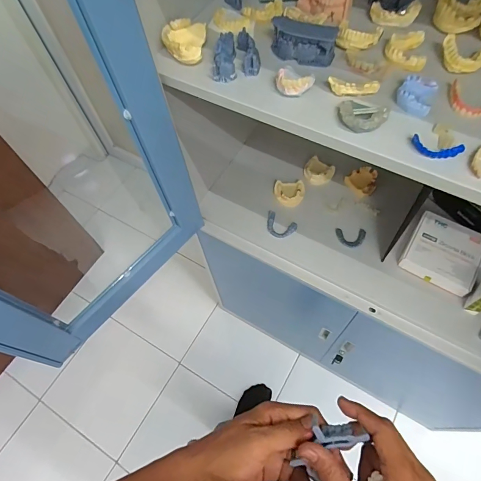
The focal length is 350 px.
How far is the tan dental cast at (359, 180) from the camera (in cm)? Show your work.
Edge pixels: (344, 182), (376, 182)
Physical size ≈ 7.7 cm
Size in pixels = 376 - 344 = 32 px
Depth = focal length × physical size / size in pixels = 350 × 7.7 / 32 = 84.2 cm
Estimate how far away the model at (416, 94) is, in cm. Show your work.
Edge pixels: (421, 77), (408, 113)
Physical size ≈ 5.0 cm
Size in pixels = √((421 - 408)² + (113 - 77)²) = 38 px
Depth = focal length × physical size / size in pixels = 350 × 5.0 / 38 = 46.1 cm
